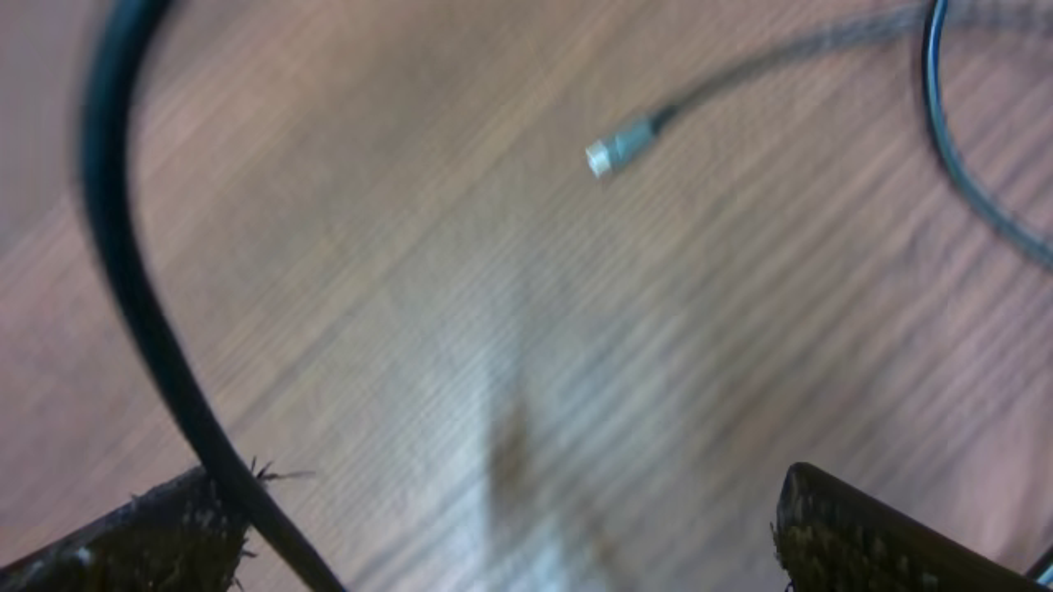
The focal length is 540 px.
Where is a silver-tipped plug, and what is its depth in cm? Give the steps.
Position in the image: (612, 153)
Opposite edges: (589, 165), (656, 130)
Size in pixels = √((656 - 589)² + (165 - 130)²) = 76 px
Actual size ≈ 3.0 cm
Depth = focal length · actual size / size in pixels = 540 · 3.0 / 76 = 21.3 cm
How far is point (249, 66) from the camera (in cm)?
26.3
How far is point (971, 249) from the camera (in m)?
0.18
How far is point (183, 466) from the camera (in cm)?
22.7
